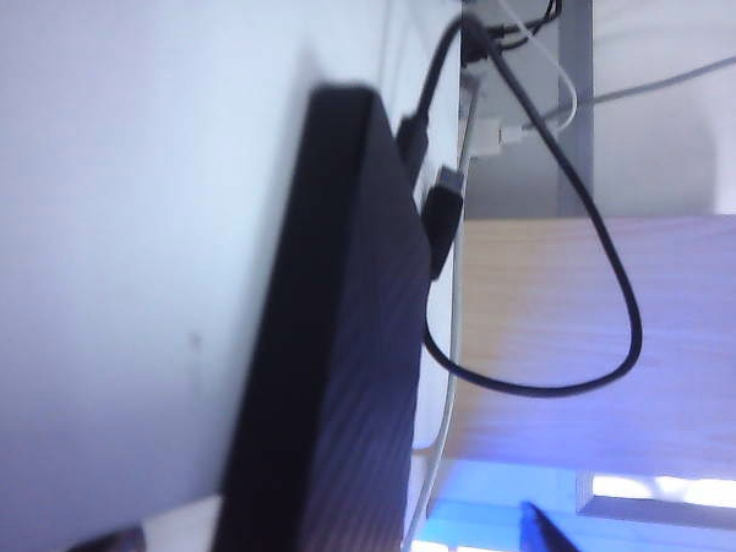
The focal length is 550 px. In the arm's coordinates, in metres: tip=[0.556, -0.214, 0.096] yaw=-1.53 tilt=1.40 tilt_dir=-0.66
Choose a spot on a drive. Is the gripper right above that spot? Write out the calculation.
Drive: pixel (334, 355)
Where the gripper would land: (325, 517)
Error right in the picture ≈ -0.007 m
Error up in the picture ≈ 0.027 m
Picture right, in the arm's axes = (cos(yaw), sin(yaw)) = (cos(-1.53), sin(-1.53)) = (0.041, -0.999)
Picture up, in the arm's axes = (-sin(yaw), cos(yaw)) = (0.999, 0.041)
Move = error right × picture right + error up × picture up = -0.007 × (0.041, -0.999) + 0.027 × (0.999, 0.041) = (0.027, 0.008) m
Goal = tip + move = (0.556, -0.214) + (0.027, 0.008) = (0.583, -0.206) m
Distance to move = √(0.027² + 0.008²) = 0.028 m
Lined up (within 0.02 m)? 0.028 ≥ 0.02, so no
